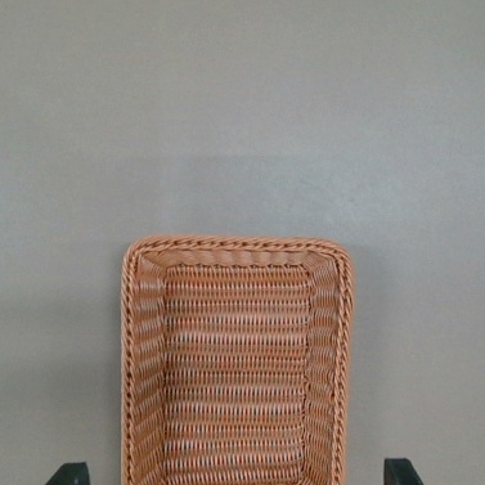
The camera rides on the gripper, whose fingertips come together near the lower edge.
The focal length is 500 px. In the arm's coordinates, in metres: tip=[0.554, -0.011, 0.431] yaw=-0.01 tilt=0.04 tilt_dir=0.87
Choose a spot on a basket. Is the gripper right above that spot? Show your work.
Basket: at (237, 323)
Spot straight below the gripper: (248, 307)
Error right in the image ≈ -0.014 m
Error up in the image ≈ -0.019 m
Image right, in the arm's axes = (cos(yaw), sin(yaw)) = (cos(-0.01), sin(-0.01)) = (1.000, -0.010)
Image up, in the arm's axes = (-sin(yaw), cos(yaw)) = (0.010, 1.000)
Move = error right × image right + error up × image up = -0.014 × (1.000, -0.010) + (-0.019) × (0.010, 1.000) = (-0.014, -0.019) m
Goal = tip + move = (0.554, -0.011) + (-0.014, -0.019) = (0.540, -0.030) m
Length of the move = √((-0.014)² + (-0.019)²) = 0.024 m
Lined up (within 0.02 m)? 0.024 ≥ 0.02, so no
